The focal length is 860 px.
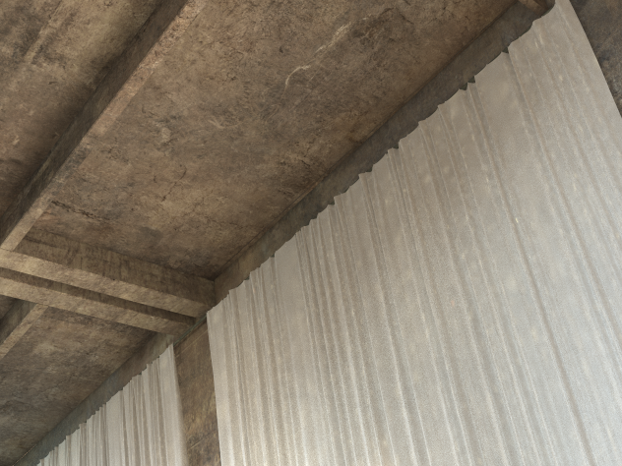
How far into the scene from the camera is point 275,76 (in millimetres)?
11552

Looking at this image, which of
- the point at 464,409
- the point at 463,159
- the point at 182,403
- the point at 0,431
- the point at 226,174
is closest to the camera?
the point at 464,409

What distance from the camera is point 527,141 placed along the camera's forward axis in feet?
32.7

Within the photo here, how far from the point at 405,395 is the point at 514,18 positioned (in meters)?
4.91

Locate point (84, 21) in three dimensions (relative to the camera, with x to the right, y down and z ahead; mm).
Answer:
(-2589, -2411, 10523)

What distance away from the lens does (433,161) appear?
11.2 metres

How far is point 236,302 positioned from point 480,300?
5238 millimetres

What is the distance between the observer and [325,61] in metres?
11.5

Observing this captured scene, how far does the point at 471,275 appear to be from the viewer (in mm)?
9978

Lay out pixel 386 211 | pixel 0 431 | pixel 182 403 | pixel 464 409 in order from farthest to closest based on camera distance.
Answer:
pixel 0 431, pixel 182 403, pixel 386 211, pixel 464 409

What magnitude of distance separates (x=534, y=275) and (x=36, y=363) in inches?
417

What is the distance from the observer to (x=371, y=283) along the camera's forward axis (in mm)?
11444

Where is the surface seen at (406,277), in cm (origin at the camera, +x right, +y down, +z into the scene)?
(122, 57, 1092)

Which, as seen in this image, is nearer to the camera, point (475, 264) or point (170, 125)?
point (475, 264)

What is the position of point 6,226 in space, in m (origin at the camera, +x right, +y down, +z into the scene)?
(-4.30, -0.06, 12.73)

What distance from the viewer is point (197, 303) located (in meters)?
14.6

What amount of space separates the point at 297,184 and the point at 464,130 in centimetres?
329

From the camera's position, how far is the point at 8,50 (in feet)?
35.2

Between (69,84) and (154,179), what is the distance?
2.05 metres

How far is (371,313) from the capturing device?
36.9 feet

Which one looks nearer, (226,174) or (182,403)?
(226,174)

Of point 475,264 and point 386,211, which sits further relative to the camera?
point 386,211

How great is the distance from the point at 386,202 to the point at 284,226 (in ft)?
8.36
